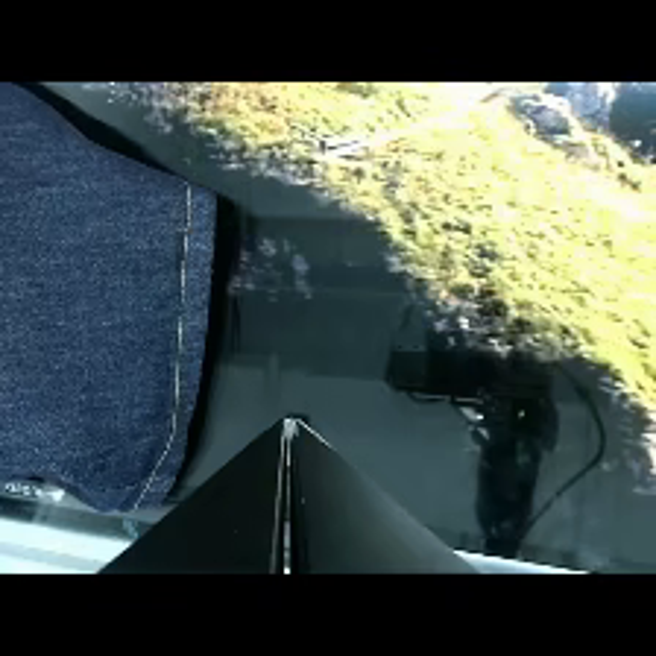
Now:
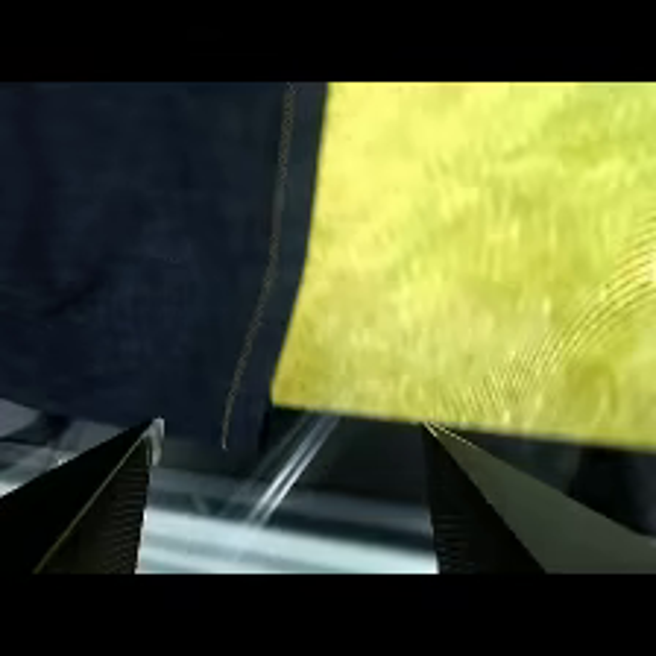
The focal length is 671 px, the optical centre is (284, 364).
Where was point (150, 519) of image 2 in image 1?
[86, 539]
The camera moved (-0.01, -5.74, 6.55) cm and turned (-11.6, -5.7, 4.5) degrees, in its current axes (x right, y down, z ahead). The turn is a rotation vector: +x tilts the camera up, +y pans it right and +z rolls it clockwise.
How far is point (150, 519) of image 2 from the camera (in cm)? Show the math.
In image 1: (86, 539)
Lens distortion: small
Corrected for the turn = (86, 539) rotated by (11.6, 5.7, -4.5) degrees = (170, 409)
Parallax in y = 409 − 519 = -110 px
Pixels from centre = 409 − 364 = 45 px
Depth = (focal length × move down − pixels from centre × move ahead) ÷ parallax = (671 × (-5.74) − 45 × 6.55) ÷ (-110) = (-3851.54 − 294.75) ÷ (-110) = -4146.29 ÷ (-110) = 37.7 cm
